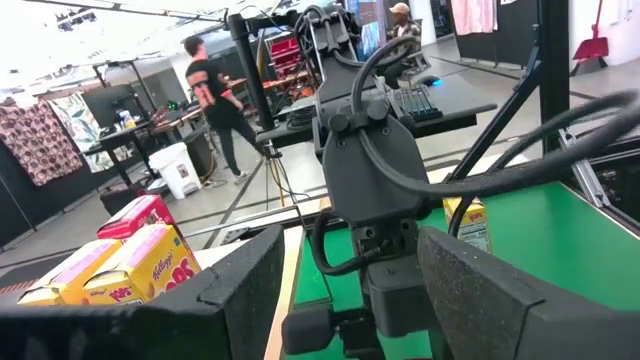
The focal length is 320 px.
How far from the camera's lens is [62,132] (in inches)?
178.53

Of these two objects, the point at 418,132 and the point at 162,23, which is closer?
the point at 418,132

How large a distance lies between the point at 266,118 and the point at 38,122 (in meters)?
4.890

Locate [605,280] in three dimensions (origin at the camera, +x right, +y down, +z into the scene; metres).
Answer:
(0.361, 0.124, 0.409)

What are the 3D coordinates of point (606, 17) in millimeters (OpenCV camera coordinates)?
(3093, -1805, 3502)

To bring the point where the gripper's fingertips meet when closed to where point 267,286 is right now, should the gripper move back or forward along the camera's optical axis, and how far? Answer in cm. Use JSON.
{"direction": "back", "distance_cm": 2.5}

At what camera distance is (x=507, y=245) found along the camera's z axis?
51.2cm

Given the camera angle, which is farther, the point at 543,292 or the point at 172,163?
the point at 172,163

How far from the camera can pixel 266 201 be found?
10.085 feet

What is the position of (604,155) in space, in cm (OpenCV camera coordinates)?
(55.4, -5.4, 63.0)

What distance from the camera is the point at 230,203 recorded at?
10.811 feet

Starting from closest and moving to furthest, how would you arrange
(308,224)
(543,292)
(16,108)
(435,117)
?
(543,292) < (308,224) < (435,117) < (16,108)

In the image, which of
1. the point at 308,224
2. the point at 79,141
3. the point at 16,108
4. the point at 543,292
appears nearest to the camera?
the point at 543,292

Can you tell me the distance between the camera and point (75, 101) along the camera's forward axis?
453.0cm

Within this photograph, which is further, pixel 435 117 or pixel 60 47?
pixel 60 47

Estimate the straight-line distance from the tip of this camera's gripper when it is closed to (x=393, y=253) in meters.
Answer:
0.114

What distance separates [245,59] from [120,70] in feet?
14.851

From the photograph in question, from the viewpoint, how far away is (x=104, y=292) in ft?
0.771

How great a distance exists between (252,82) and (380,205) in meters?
1.019

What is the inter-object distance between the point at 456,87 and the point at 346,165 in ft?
4.045

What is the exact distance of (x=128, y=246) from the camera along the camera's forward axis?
0.262 metres

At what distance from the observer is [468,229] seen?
435 millimetres

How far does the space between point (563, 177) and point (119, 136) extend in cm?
408.0

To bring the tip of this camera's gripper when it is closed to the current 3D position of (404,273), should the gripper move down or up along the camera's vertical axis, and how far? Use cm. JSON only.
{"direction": "down", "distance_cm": 3.7}

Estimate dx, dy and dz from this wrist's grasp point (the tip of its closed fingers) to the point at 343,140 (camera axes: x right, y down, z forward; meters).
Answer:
(0.002, -0.045, 0.085)

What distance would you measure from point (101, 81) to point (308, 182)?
358.3cm

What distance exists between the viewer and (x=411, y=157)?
187 mm
